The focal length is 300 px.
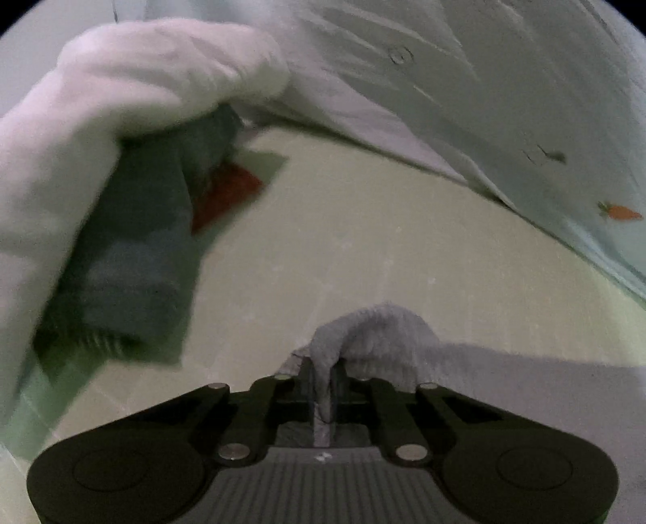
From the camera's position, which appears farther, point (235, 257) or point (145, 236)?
point (235, 257)

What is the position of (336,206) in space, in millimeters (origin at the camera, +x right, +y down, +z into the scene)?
(11, -88, 290)

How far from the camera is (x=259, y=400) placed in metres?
0.084

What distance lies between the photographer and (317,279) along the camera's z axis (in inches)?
9.18

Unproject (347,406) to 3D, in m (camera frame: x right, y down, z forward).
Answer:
(0.007, 0.035, 0.091)

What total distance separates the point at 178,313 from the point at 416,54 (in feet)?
1.135

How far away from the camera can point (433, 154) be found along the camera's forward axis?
0.341 meters

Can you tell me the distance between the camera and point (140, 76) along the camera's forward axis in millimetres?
115

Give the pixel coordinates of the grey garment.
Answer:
(375, 334)

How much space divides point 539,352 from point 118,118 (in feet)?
1.165

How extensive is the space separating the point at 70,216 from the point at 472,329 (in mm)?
287

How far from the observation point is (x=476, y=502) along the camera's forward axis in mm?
41

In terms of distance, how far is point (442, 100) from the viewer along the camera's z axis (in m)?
0.275

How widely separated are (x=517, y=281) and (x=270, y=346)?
254 mm

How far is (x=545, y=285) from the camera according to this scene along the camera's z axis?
0.279 meters

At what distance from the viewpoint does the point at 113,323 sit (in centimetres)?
14.2

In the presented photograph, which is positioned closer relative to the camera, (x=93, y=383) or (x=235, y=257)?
(x=93, y=383)
